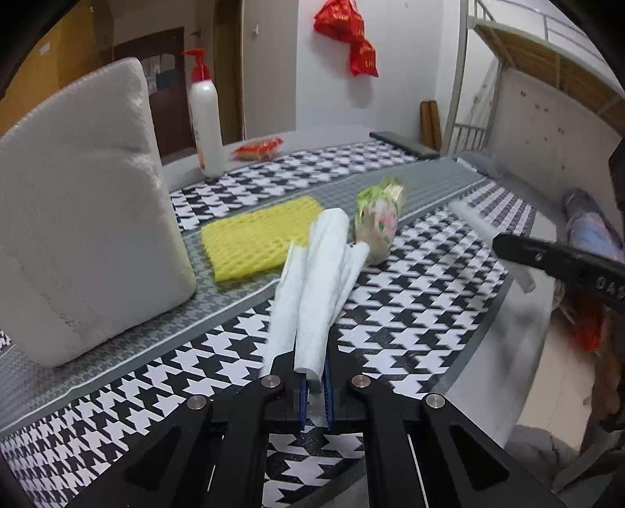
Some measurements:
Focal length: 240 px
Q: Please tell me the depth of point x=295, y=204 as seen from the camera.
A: Approximately 22.6 cm.
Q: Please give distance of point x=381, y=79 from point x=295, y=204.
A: That's roughly 176.6 cm.
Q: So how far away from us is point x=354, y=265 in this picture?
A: Estimated at 15.6 cm.
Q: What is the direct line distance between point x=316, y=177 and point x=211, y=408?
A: Somewhere around 29.9 cm.
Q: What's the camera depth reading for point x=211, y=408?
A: 6.4 cm from the camera.
